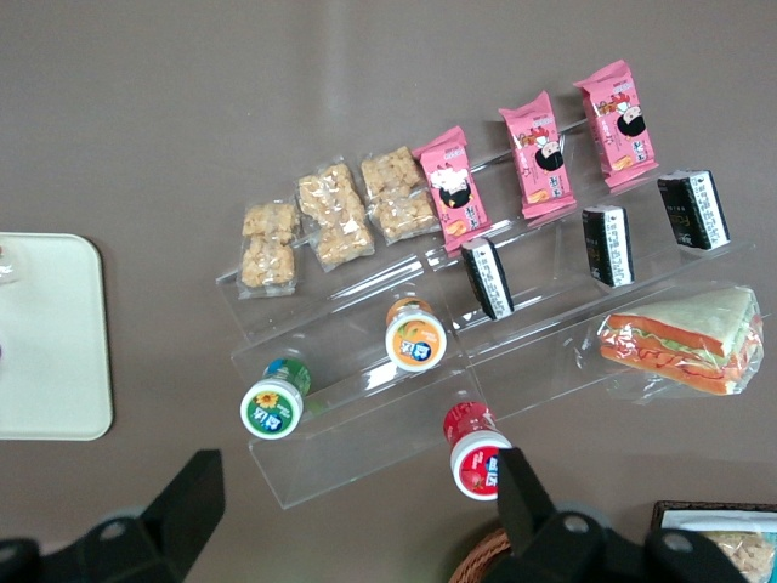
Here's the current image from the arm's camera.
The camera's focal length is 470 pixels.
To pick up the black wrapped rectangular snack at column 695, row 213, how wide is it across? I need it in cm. Looks like 5 cm.
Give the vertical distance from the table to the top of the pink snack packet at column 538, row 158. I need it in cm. Its top is 6 cm up.
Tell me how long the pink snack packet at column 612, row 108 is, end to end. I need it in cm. 12 cm end to end.
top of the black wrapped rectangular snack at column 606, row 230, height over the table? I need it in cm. Its top is 14 cm up.
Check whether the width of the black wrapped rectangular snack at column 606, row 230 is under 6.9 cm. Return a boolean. True
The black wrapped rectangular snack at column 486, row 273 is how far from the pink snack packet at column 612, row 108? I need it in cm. 23 cm
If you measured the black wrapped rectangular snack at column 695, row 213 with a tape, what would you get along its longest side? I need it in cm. around 8 cm
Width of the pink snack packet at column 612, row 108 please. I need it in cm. Maybe 5 cm.
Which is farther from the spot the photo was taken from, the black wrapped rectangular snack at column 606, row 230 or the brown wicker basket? My answer is the brown wicker basket.
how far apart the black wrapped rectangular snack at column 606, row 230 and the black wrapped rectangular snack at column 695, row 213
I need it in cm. Estimated: 9 cm.
